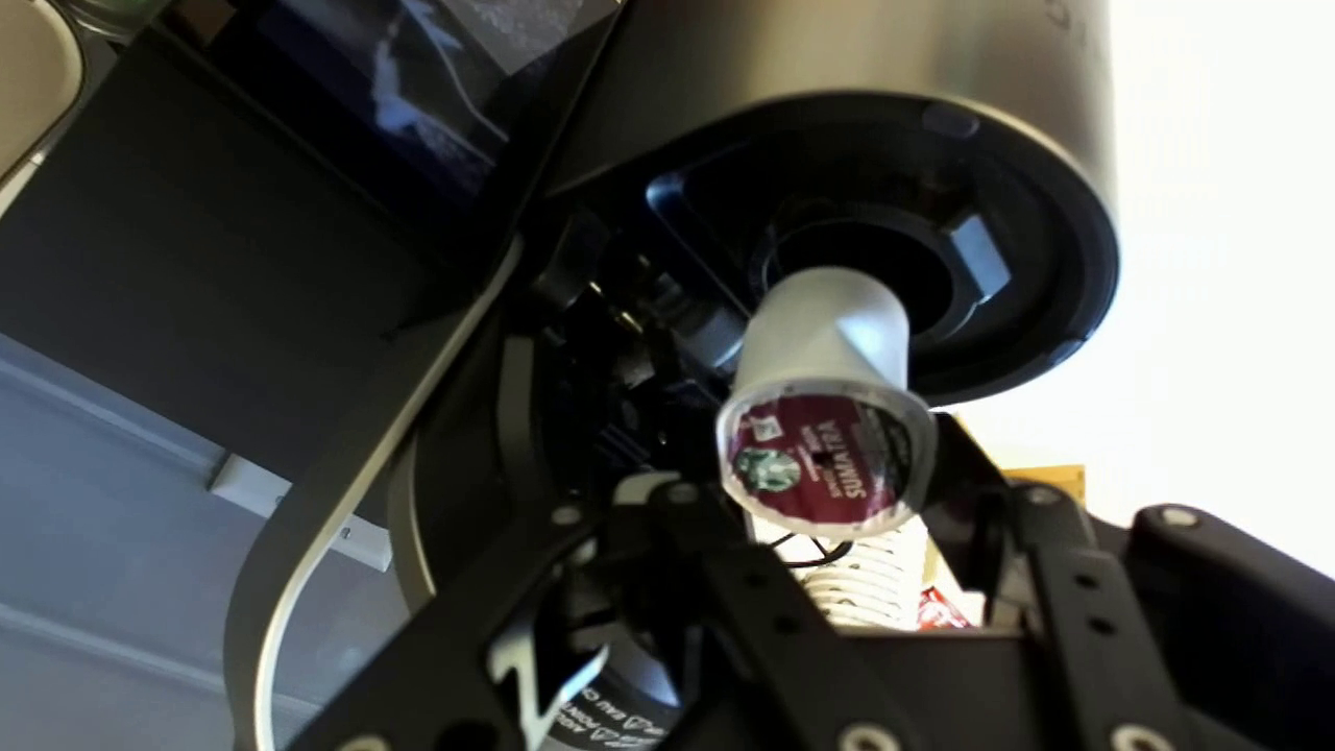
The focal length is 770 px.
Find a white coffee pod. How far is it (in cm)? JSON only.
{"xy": [819, 460], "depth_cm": 16.2}
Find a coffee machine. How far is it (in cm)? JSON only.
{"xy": [866, 47], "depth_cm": 15.5}
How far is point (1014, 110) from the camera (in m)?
0.150
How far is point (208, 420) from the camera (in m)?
0.315
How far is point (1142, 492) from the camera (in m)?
0.788
